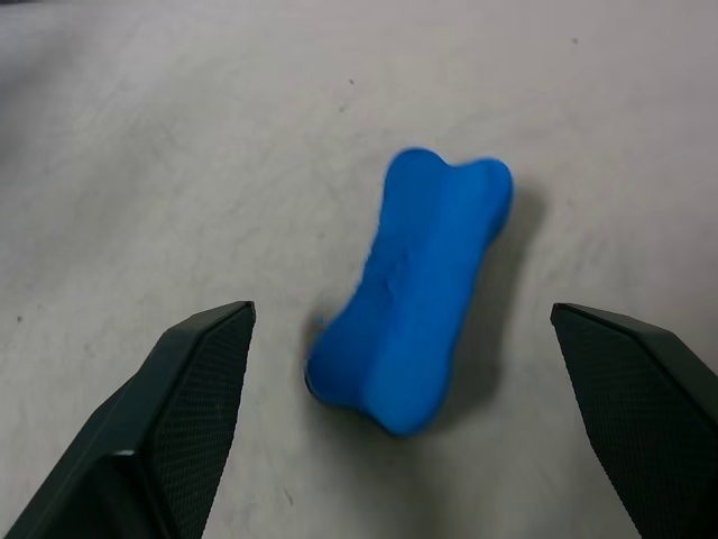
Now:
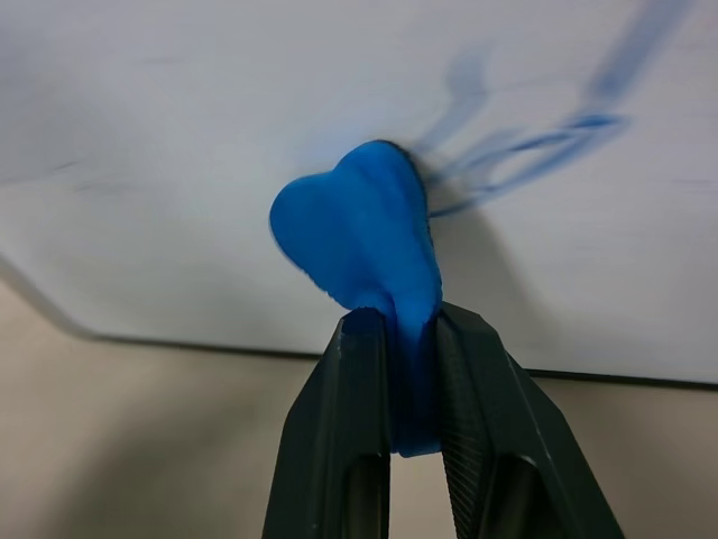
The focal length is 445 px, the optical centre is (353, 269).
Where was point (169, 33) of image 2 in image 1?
out of view
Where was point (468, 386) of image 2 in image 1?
on the gripper
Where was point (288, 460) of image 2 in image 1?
on the gripper
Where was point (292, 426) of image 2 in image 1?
on the gripper
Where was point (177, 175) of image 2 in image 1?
out of view
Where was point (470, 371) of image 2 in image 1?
on the gripper
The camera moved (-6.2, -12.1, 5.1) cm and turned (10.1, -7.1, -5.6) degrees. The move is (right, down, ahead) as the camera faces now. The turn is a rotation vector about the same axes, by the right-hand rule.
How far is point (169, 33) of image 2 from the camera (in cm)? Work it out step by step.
Match in image 1: out of view, so can't triangulate
Estimated depth ≈ 8.6 cm
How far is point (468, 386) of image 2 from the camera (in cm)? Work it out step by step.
Match in image 1: it moves with the camera, so can't triangulate
Estimated depth ≈ 6.8 cm
